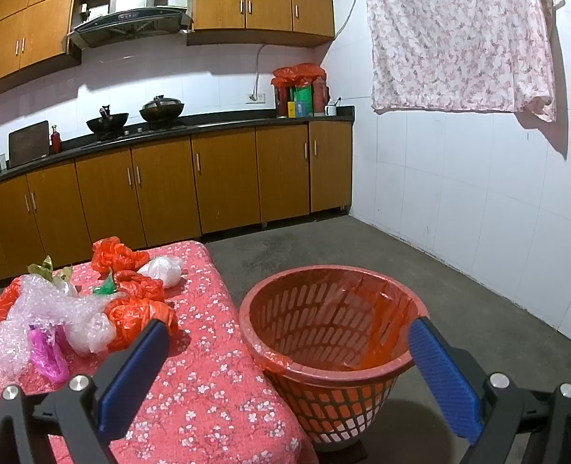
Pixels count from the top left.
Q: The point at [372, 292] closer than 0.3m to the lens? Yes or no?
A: no
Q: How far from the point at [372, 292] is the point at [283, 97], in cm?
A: 206.6cm
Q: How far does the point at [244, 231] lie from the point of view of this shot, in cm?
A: 205.4cm
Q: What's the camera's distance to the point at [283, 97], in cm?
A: 216.8cm
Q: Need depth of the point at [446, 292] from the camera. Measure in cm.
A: 120.6cm
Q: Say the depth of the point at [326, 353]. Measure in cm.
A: 55.9cm
